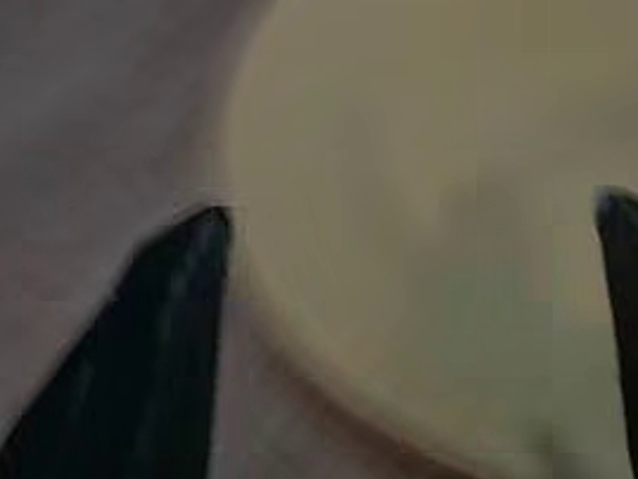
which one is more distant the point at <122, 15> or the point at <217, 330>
The point at <122, 15>.
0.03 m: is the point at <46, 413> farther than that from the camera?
Yes.
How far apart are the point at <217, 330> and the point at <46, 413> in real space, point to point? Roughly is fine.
0.03 m.
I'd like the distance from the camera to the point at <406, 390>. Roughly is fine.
0.17 m.
